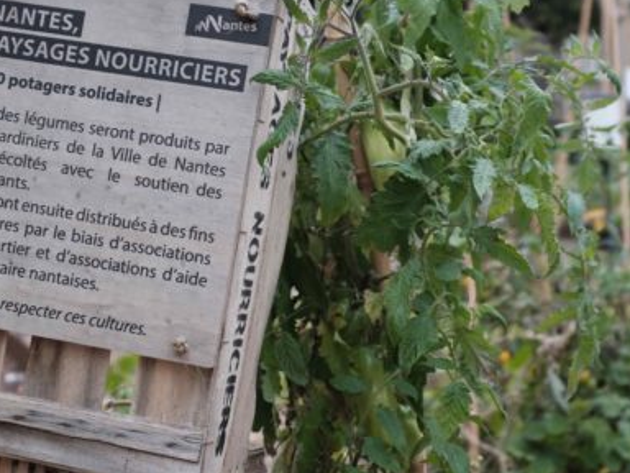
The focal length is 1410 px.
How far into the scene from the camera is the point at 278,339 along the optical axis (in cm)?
246

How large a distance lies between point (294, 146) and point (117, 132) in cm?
29

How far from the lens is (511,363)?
3.99 metres

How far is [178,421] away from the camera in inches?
88.7

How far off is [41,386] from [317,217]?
557mm

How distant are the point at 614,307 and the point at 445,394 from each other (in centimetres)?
205

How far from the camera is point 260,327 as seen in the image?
2.32 meters

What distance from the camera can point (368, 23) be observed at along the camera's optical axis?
7.81ft

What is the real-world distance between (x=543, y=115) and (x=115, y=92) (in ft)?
2.28

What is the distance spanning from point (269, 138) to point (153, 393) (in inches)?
17.9

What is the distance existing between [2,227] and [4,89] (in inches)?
9.1

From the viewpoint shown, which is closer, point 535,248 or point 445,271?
point 445,271

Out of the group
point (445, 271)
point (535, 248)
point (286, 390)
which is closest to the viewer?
point (445, 271)

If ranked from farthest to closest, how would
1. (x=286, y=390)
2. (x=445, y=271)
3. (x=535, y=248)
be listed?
(x=535, y=248)
(x=286, y=390)
(x=445, y=271)

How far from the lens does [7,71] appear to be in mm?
2380

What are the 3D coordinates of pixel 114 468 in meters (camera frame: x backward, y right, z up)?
(-2.27, -0.32, -0.37)

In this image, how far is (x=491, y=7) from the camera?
2295mm

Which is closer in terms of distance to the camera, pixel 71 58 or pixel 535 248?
pixel 71 58

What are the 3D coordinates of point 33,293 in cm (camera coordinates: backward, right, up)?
(-233, -46, -9)

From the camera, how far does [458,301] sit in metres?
2.35

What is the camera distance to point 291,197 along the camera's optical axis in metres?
2.37

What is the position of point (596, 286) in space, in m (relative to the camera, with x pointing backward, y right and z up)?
(-3.96, 0.80, -0.14)
